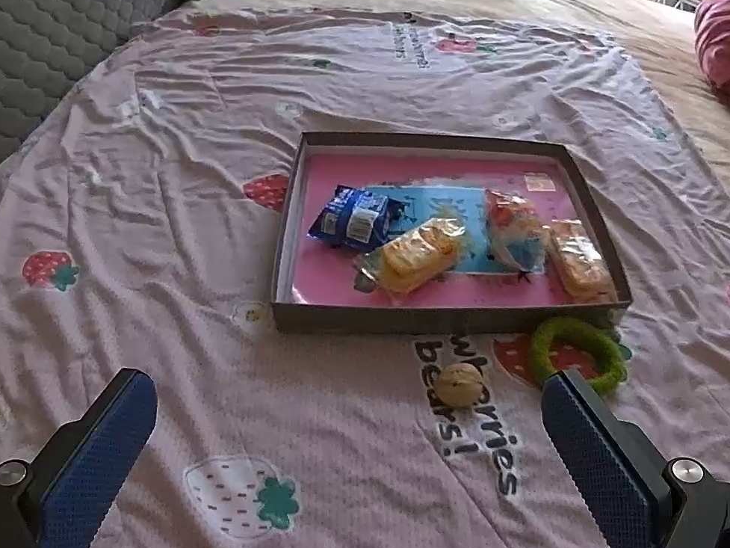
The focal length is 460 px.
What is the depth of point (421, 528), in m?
0.247
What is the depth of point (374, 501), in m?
0.262
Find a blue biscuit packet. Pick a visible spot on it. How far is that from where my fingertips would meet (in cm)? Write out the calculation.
Where the fingertips would meet: pixel (352, 359), depth ≈ 13.1 cm
Blue biscuit packet: pixel (358, 220), depth ≈ 40.8 cm
Ahead = object depth - fingertip depth = 40.8 - 13.1 = 27.7 cm
Right of the fingertips ≈ 0.5 cm
Down from the fingertips ≈ -5.1 cm
Distance = sqrt(ahead^2 + right^2 + down^2) = sqrt(27.7^2 + 0.5^2 + (-5.1)^2) = 28.2 cm
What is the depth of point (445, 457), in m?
0.282
